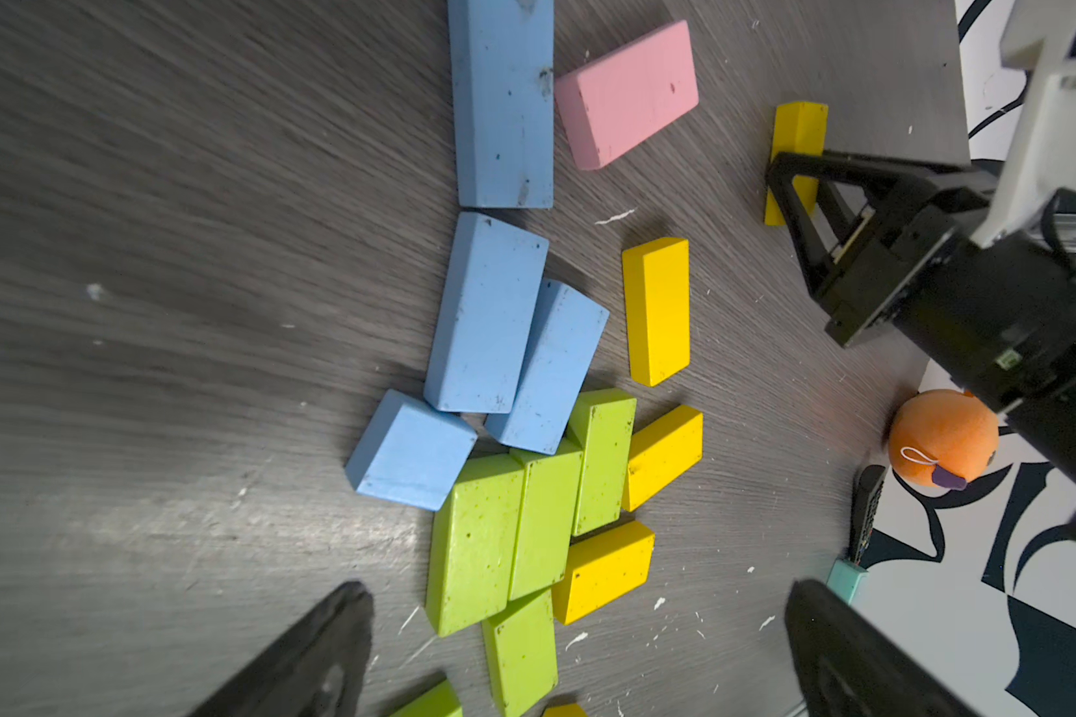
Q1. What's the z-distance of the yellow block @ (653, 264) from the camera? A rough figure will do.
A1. 19 cm.

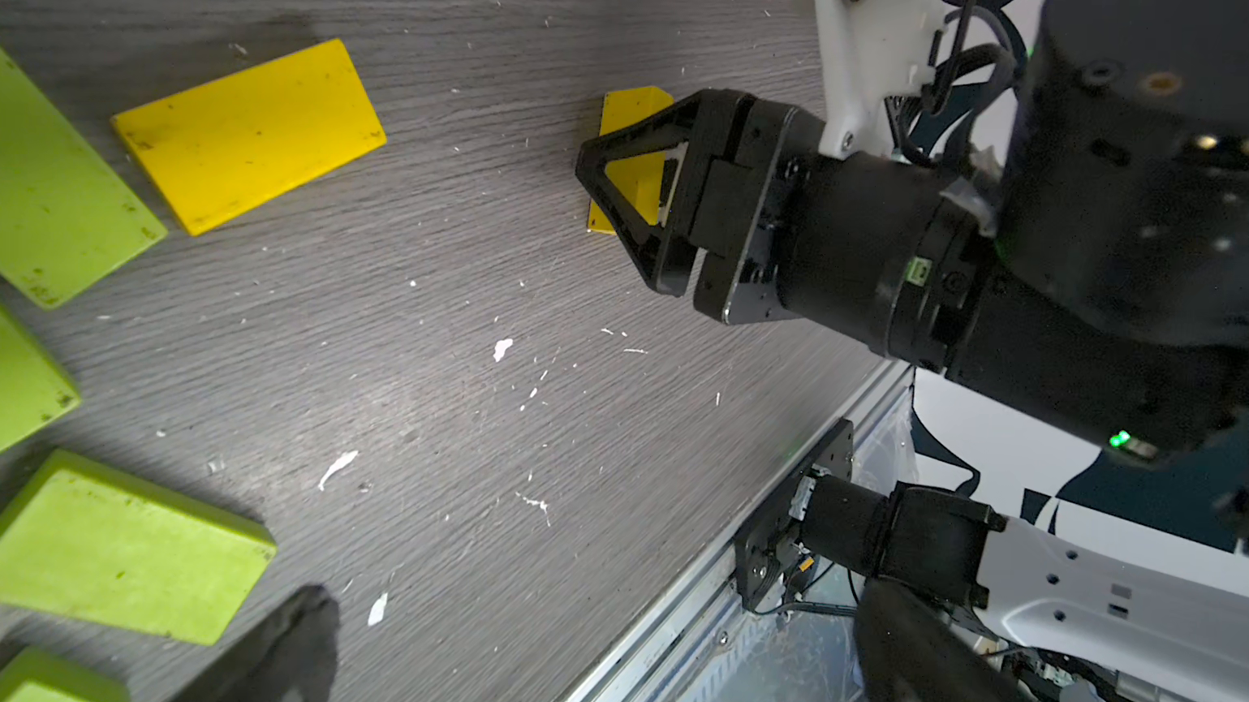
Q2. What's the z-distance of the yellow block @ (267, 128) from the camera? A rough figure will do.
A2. 15 cm.

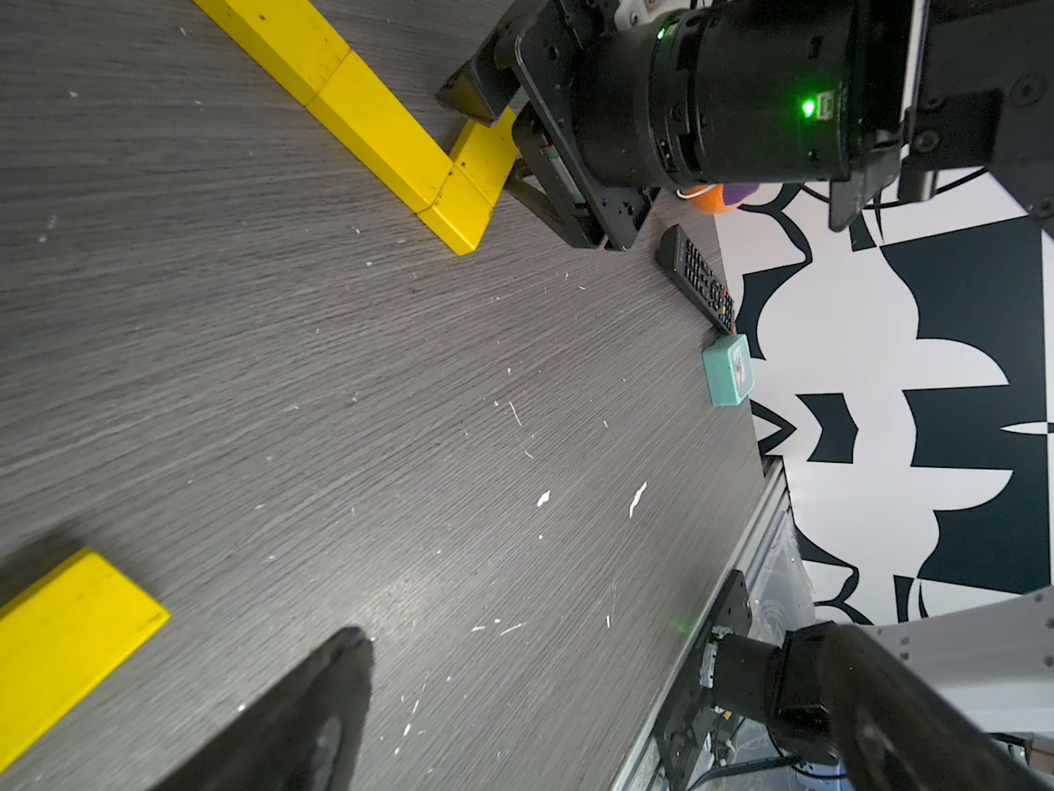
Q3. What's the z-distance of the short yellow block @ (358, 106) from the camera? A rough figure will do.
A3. 21 cm.

